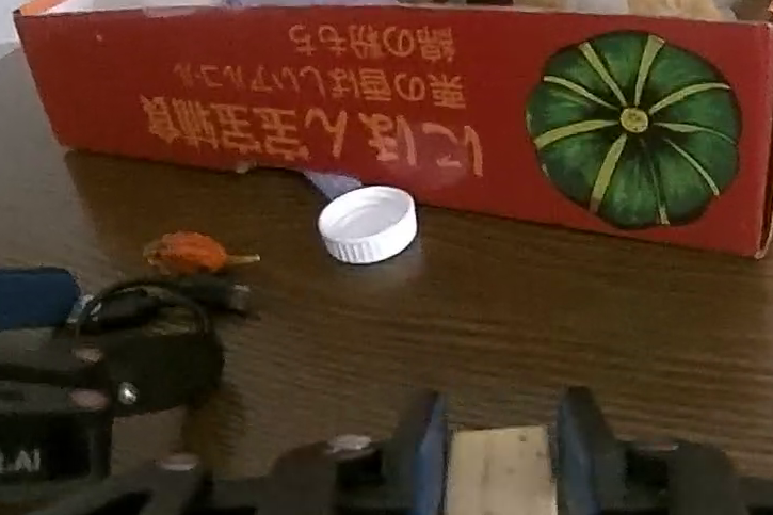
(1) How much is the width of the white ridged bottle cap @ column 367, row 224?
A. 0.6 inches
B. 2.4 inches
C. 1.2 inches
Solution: C
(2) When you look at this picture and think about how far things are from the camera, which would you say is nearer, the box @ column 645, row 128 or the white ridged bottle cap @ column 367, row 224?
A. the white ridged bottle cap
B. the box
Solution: B
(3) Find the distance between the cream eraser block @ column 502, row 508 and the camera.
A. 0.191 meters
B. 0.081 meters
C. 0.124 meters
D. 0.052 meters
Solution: C
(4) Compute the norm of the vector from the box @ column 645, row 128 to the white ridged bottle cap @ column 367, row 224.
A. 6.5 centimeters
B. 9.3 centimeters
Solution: B
